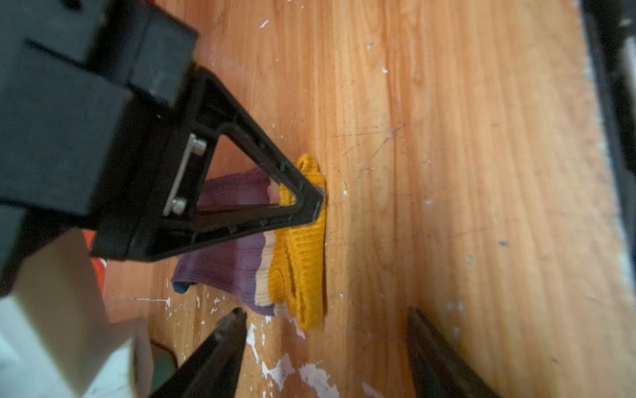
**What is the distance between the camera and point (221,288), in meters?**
That's 0.18 meters.

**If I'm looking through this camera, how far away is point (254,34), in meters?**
Approximately 0.21 meters.

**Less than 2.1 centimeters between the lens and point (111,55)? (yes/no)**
no

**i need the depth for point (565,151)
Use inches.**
Looks like 3 inches.

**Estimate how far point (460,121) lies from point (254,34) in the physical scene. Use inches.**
It comes to 8 inches.

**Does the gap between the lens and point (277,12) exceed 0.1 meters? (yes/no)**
yes

